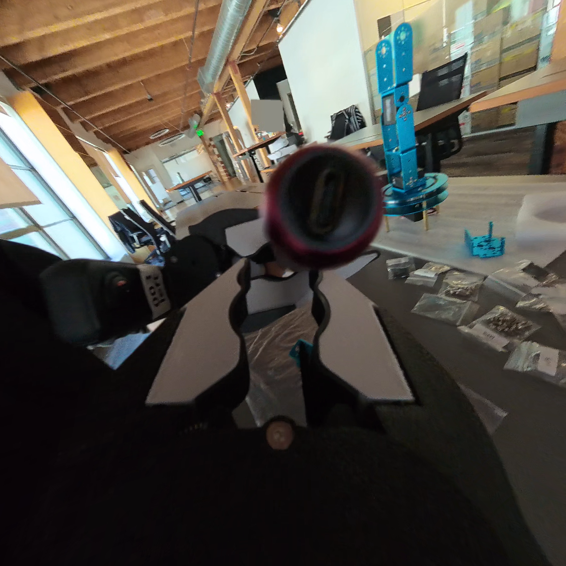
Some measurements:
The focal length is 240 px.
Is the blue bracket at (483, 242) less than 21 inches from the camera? Yep
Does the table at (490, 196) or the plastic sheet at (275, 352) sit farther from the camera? The table
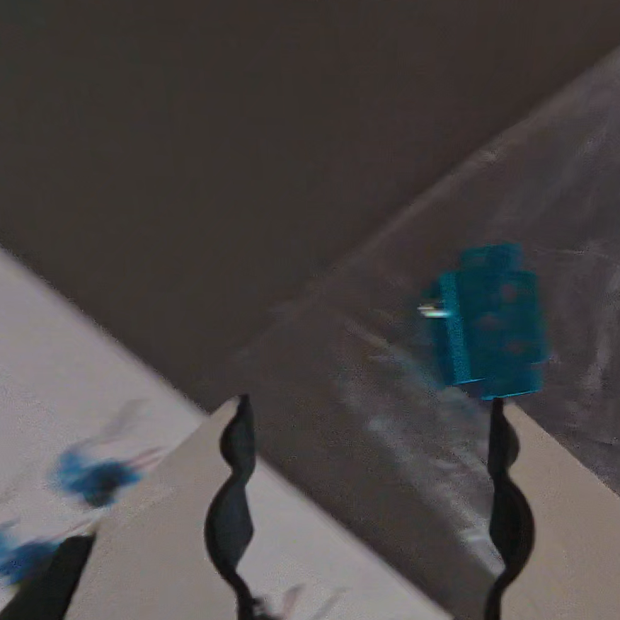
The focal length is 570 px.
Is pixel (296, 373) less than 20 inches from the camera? Yep
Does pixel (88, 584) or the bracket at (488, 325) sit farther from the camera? The bracket at (488, 325)
